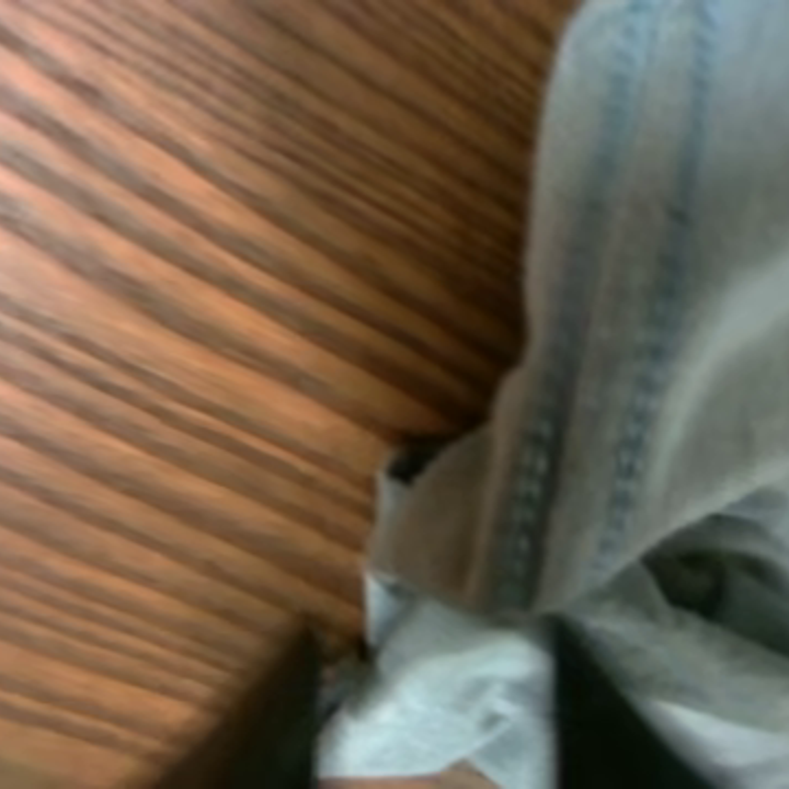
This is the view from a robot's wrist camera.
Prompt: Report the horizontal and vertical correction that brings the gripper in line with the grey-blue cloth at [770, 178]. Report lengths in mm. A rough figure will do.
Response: 32mm to the right / 61mm up

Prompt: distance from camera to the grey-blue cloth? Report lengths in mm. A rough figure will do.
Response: Approximately 68mm

